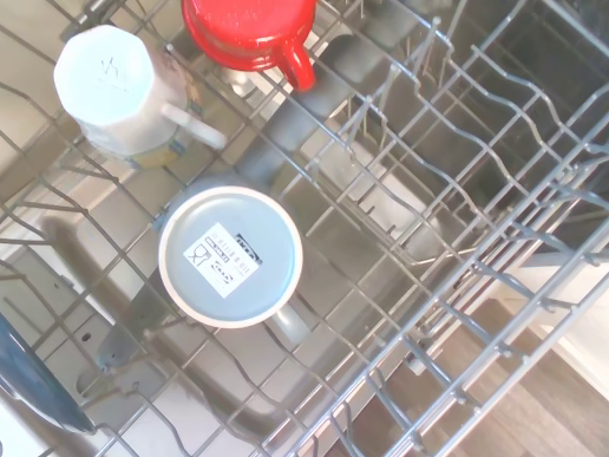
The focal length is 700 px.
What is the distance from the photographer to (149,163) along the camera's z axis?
0.47 m

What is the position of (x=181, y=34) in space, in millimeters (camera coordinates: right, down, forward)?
(-87, -136, 498)

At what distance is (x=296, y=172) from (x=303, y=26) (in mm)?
115

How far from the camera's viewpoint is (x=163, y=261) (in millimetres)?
369

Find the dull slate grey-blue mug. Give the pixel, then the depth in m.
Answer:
(233,259), 0.375 m

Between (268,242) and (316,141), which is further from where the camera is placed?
(316,141)

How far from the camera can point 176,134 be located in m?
0.46

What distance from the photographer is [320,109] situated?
0.49 meters

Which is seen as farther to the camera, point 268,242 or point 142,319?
point 142,319

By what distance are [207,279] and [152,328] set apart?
0.578 feet

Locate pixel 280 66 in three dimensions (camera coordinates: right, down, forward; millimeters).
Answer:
(-16, -109, 476)

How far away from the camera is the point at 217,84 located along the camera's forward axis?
20.41 inches

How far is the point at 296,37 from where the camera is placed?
0.46 m

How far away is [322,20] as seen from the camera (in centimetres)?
51.7

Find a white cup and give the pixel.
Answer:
(119, 87)

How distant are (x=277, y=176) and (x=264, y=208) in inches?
5.81

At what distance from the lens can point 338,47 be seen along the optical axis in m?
0.49

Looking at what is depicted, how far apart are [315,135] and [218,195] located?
18.8cm

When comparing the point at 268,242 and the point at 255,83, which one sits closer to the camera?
the point at 268,242
